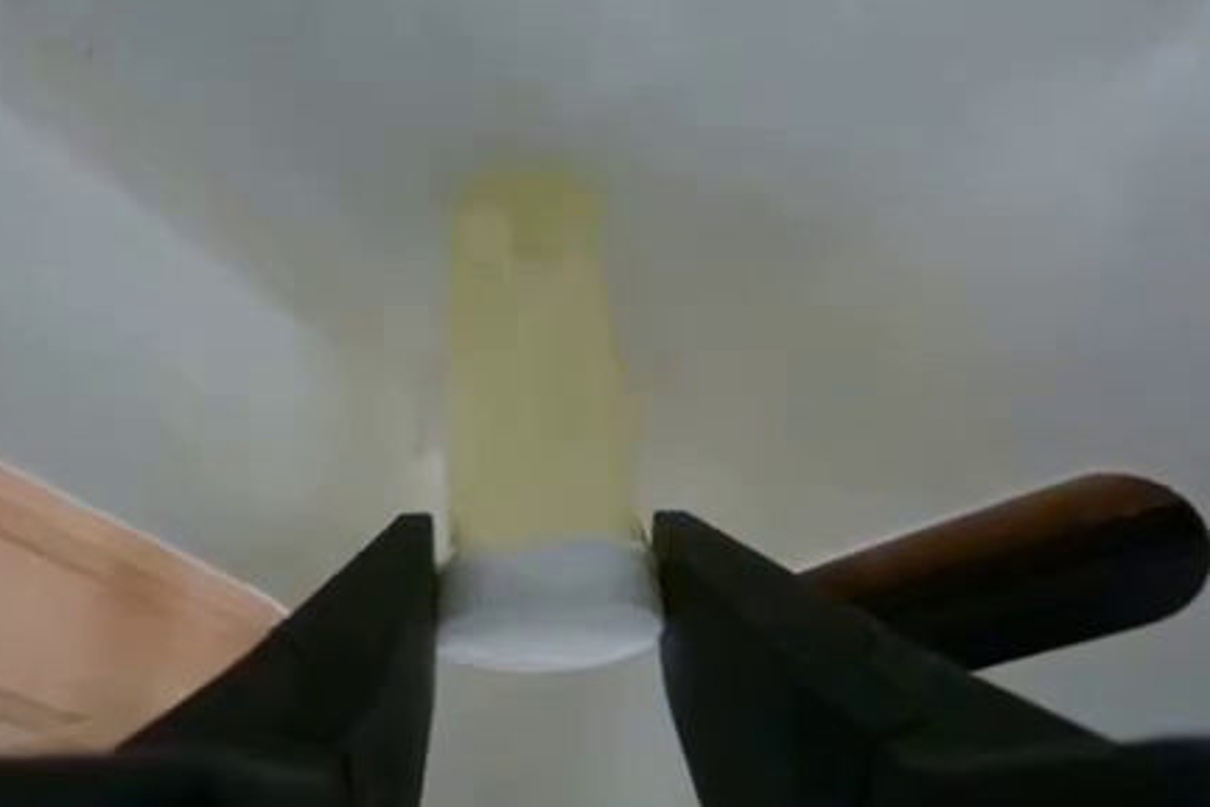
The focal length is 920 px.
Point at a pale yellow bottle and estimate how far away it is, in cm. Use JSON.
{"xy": [550, 606], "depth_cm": 9.3}
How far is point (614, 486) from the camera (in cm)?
10.3
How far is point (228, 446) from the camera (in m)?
0.18
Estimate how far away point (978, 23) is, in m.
0.11
